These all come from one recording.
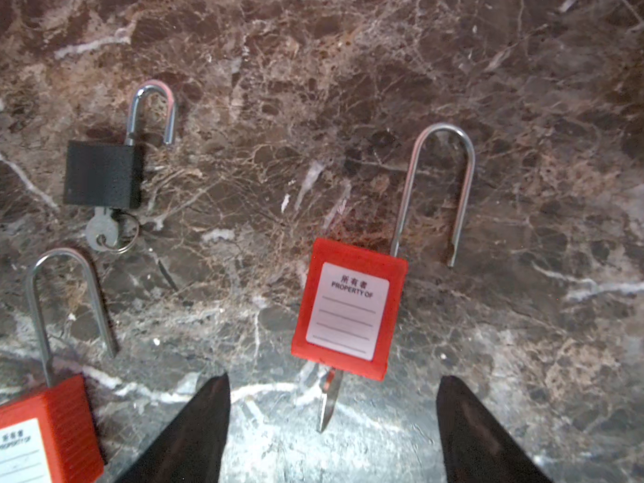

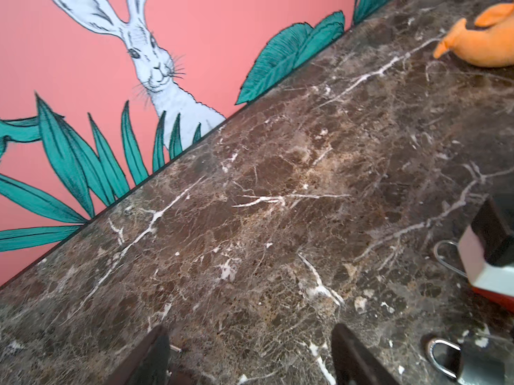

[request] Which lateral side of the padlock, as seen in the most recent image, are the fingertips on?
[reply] Left
